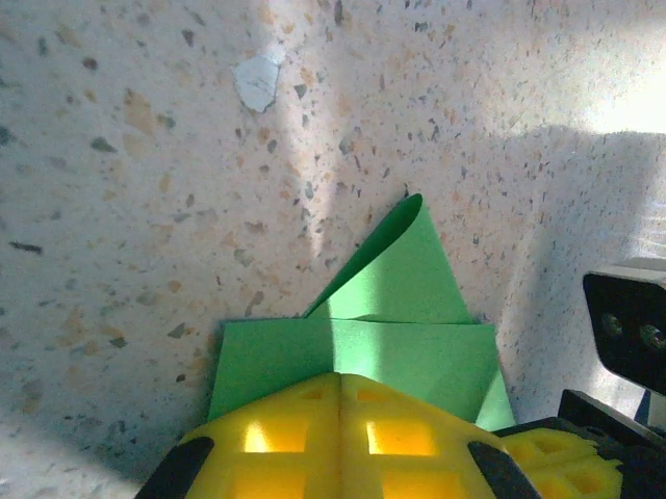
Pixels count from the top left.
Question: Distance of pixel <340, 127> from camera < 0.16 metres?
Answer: yes

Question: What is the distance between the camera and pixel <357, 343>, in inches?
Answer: Approximately 3.7 inches.

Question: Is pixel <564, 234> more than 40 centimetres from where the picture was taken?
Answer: no

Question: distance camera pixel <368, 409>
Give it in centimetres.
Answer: Close to 7.3 centimetres.

